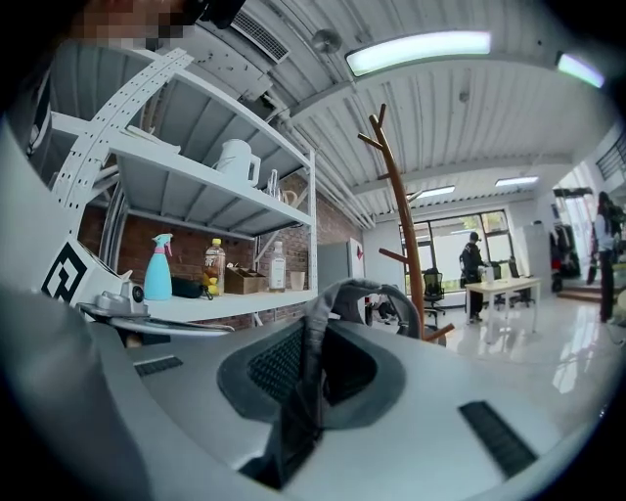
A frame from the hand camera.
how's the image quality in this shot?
it's a bright but slightly soft fisheye view, with strong curved distortion and dark corners.
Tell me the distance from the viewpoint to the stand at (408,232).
The depth of the stand at (408,232) is 14.1 inches.
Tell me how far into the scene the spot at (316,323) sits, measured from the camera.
The spot at (316,323) is at a depth of 3.7 inches.
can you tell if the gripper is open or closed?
no, its jaws aren't clearly visible
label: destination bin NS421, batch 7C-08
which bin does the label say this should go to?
it should go to bin NS421.
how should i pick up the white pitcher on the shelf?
grip it firmly by its handle and keep it upright in case there's liquid inside.
